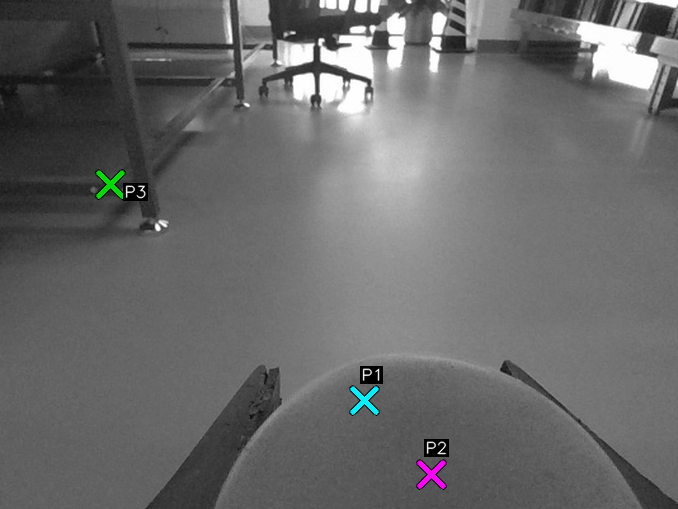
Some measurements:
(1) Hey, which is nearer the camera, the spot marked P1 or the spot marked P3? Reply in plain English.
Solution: It looks like the spot marked P1 is nearer.
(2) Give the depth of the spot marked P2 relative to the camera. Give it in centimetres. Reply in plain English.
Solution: Maybe 6.2 cm.
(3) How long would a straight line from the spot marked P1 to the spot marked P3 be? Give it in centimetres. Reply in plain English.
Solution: ~148.6 cm
